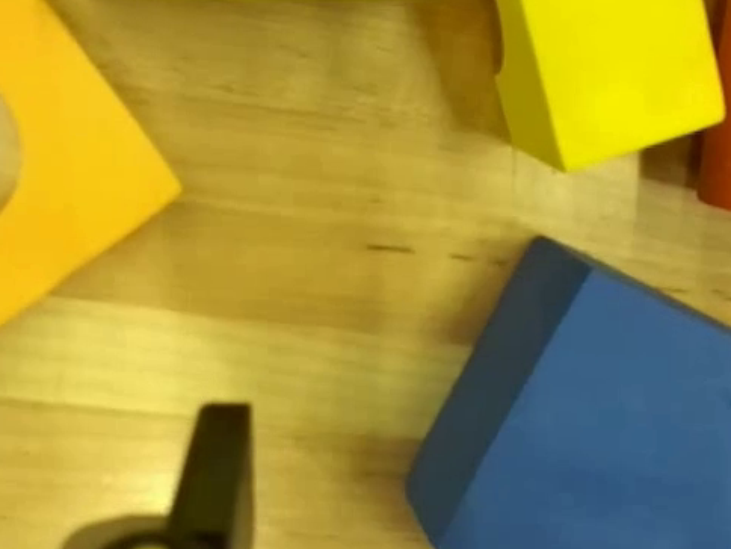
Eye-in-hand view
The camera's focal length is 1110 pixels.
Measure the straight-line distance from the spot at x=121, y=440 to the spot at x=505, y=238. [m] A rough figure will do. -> 0.11m
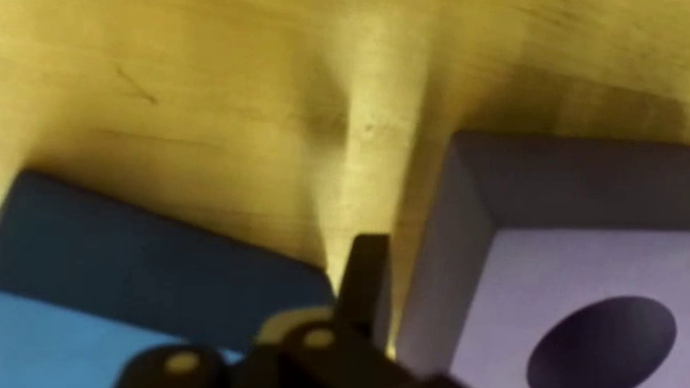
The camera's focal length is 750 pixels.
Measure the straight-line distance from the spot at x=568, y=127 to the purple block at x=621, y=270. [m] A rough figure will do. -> 0.04m
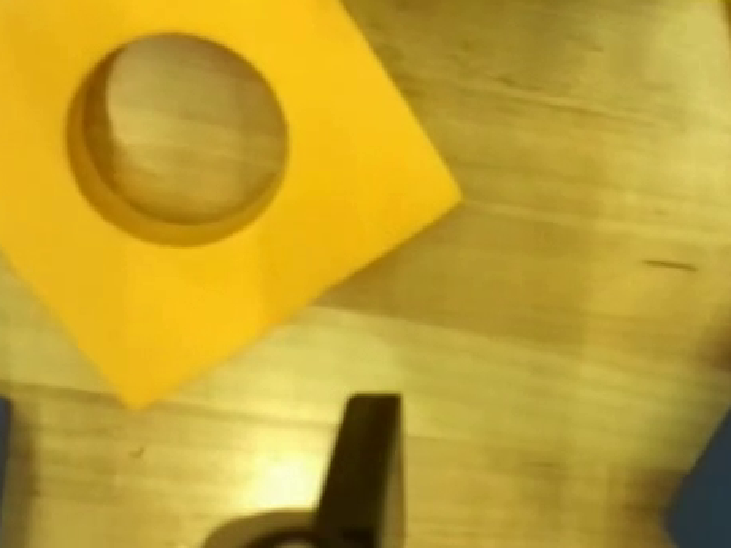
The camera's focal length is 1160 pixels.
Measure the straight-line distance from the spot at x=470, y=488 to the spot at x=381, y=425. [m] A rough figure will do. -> 0.13m
